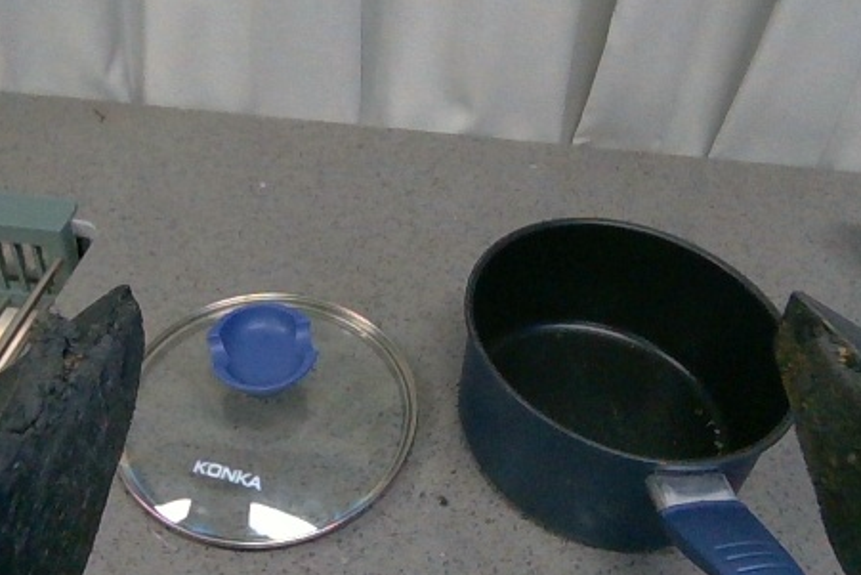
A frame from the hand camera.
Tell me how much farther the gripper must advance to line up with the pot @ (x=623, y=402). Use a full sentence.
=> Depth-wise, along the approach, the pot @ (x=623, y=402) lies in front of the fingers by 241 millimetres.
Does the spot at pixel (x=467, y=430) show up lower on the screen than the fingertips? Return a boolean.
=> True.
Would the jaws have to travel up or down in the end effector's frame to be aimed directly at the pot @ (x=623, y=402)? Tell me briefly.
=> Shift down.
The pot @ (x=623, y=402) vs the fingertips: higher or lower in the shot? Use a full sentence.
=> In the shot, the pot @ (x=623, y=402) appears lower than the fingertips.
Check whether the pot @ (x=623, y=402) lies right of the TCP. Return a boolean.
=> True
